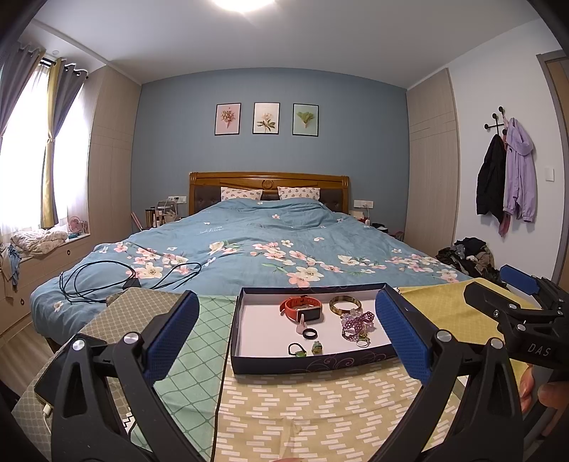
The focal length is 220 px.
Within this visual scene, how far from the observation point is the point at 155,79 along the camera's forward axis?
2.03 meters

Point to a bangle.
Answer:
(345, 305)

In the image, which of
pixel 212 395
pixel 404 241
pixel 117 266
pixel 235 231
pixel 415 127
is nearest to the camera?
pixel 212 395

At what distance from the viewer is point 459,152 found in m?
1.53

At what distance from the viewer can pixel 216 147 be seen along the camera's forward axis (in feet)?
7.60

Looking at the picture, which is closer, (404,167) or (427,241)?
(427,241)

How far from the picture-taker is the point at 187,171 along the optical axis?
7.708 ft

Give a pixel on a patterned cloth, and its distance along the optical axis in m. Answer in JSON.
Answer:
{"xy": [320, 409], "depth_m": 0.171}

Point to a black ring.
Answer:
[309, 334]

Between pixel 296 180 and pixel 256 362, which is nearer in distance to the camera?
pixel 256 362

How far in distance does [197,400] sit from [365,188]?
2629 mm

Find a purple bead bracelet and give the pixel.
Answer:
(357,322)

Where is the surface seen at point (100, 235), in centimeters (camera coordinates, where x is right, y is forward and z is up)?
(-207.2, 177.1, -6.8)

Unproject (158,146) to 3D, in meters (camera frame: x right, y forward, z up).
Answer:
(-1.608, 2.264, 1.033)

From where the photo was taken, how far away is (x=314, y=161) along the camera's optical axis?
94.65 inches

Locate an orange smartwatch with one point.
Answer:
(302,308)

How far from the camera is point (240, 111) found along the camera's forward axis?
225.0cm

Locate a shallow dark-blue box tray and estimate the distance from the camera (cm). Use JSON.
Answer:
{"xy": [313, 361], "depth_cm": 22.4}

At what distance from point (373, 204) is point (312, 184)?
0.81m

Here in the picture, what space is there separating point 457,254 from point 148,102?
3.82 m

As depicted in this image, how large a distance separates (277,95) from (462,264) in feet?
8.34

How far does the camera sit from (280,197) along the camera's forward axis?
2.28 meters

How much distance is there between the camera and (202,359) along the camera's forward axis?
23.4 cm
